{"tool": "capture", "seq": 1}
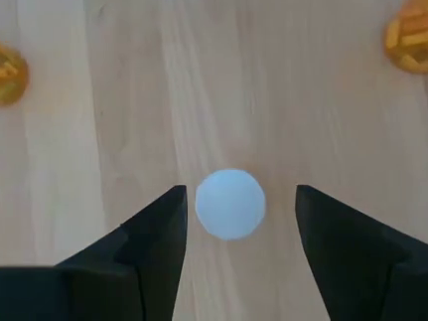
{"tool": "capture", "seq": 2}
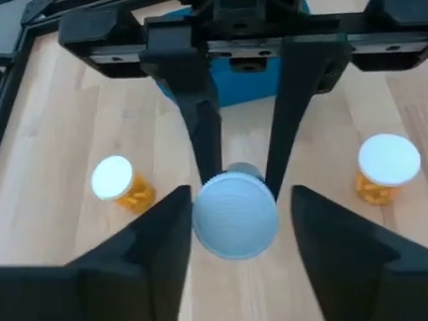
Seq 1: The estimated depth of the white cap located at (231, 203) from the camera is 12.2 cm.
